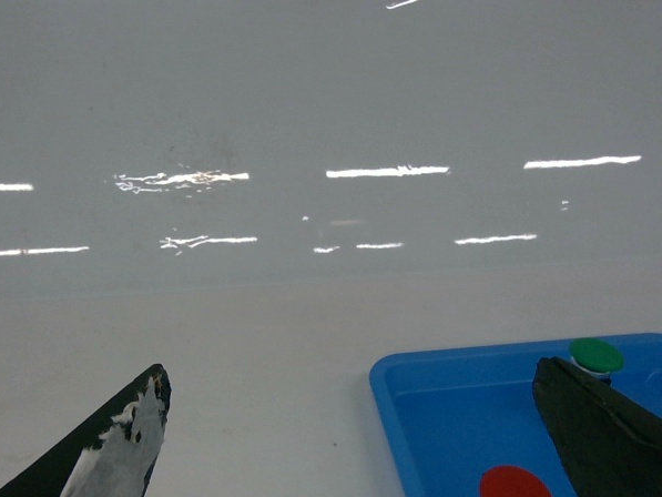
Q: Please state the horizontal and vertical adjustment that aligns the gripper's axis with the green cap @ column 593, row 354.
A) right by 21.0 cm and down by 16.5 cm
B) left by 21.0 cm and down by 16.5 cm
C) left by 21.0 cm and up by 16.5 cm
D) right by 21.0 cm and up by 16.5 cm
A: A
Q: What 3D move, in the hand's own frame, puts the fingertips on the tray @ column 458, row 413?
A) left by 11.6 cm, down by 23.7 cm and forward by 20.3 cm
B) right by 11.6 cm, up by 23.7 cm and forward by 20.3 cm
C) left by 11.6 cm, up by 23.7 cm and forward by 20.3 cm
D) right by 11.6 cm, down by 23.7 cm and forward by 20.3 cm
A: D
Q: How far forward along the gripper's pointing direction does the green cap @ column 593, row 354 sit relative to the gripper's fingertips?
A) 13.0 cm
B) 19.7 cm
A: B
